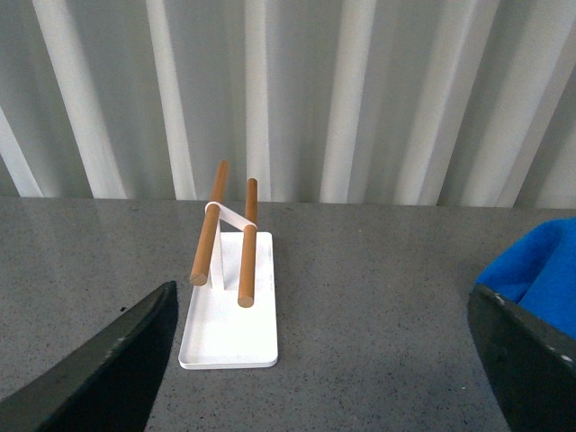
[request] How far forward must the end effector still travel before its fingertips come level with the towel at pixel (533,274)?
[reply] About 236 millimeters, forward only.
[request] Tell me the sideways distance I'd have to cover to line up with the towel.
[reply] Something like 265 millimeters right.
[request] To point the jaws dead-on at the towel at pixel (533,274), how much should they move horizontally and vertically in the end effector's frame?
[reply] It's 265 millimeters right and 179 millimeters down.
